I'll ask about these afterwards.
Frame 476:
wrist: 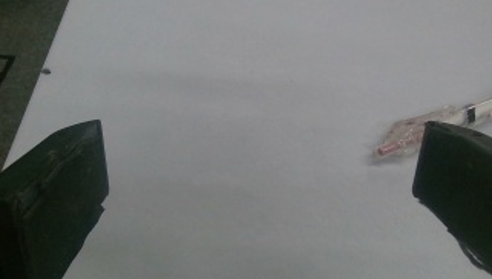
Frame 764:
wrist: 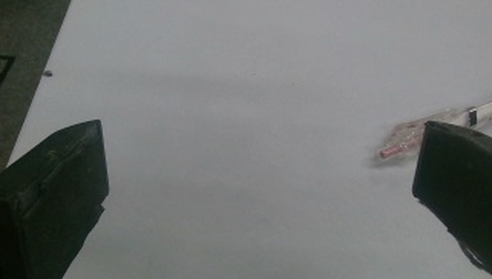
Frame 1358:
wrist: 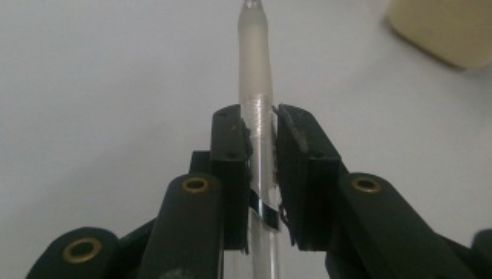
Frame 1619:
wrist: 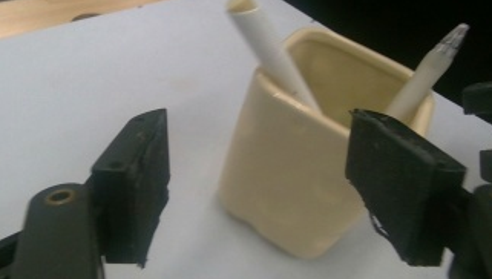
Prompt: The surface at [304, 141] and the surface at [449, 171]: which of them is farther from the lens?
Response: The surface at [304, 141]

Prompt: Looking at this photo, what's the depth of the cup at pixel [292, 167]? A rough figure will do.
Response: About 166 mm

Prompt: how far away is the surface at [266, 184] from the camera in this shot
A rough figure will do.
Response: About 183 mm

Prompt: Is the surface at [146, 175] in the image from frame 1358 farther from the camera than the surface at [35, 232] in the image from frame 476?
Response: Yes

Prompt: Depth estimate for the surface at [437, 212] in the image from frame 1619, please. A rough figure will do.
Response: About 73 mm

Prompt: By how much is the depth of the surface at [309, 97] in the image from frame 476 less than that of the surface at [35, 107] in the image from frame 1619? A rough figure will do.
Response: 67 mm

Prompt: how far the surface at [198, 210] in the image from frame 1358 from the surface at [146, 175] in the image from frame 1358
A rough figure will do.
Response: About 95 mm

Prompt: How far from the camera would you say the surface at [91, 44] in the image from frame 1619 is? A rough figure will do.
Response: About 311 mm

